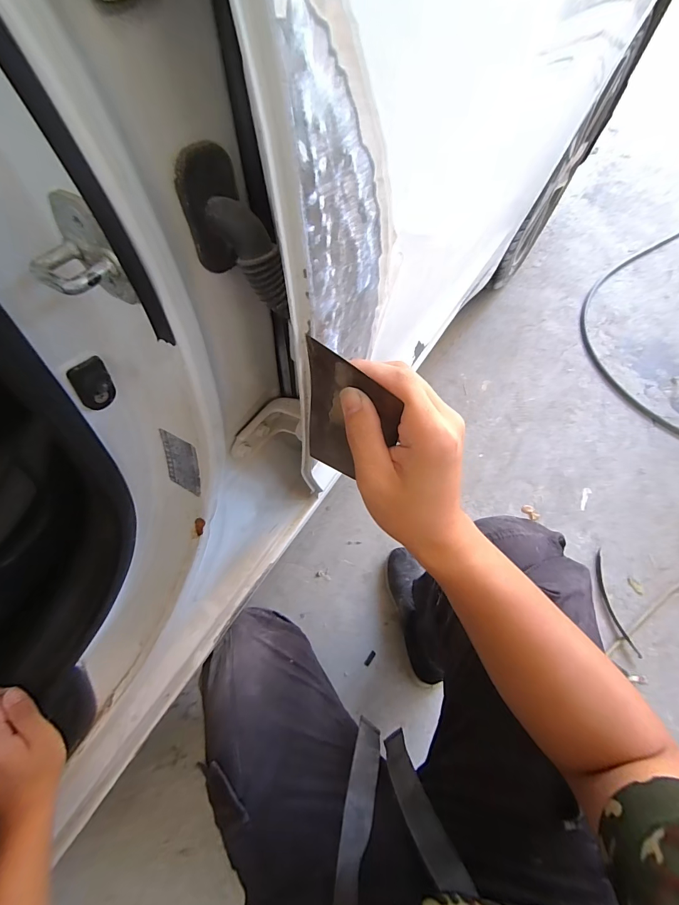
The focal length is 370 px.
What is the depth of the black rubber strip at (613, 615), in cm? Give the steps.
Edges: (597, 550), (640, 659)
Physical size ~ 26.7 cm
Apparent size = sqrt((640 - 597)**2 + (659 - 550)**2) = 117 px
Distance = focal length * physical size / apparent size = 370 * 26.7 / 117 = 84.4 cm
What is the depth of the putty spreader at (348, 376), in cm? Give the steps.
Edges: (307, 335), (354, 478)
Physical size ~ 10.8 cm
Apparent size = sqrt((354 - 307)**2 + (478 - 335)**2) = 151 px
Distance = focal length * physical size / apparent size = 370 * 10.8 / 151 = 26.5 cm
